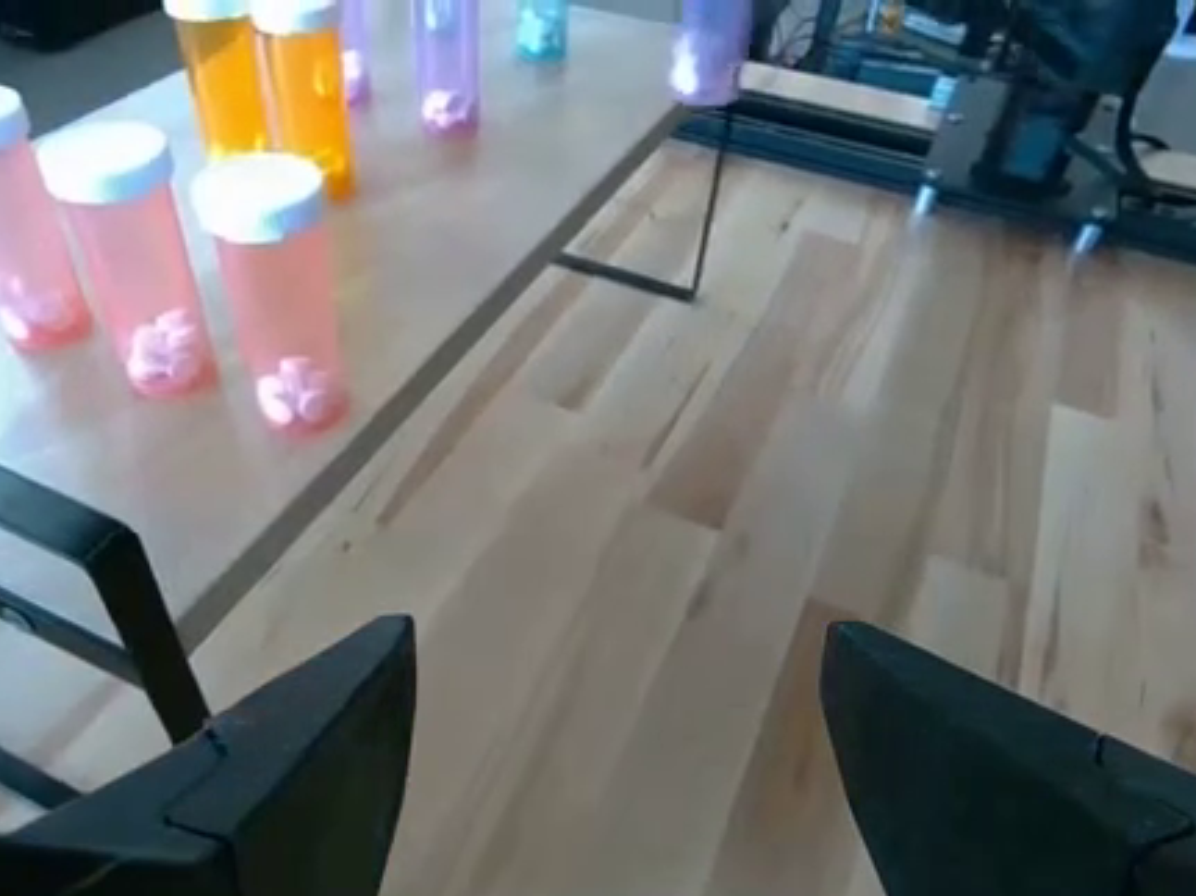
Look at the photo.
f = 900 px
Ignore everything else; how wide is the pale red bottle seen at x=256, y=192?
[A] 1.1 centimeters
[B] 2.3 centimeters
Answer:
B
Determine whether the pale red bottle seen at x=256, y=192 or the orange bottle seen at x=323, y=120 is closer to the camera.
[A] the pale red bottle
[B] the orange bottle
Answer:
A
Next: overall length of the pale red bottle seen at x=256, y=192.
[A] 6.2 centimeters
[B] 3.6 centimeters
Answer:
A
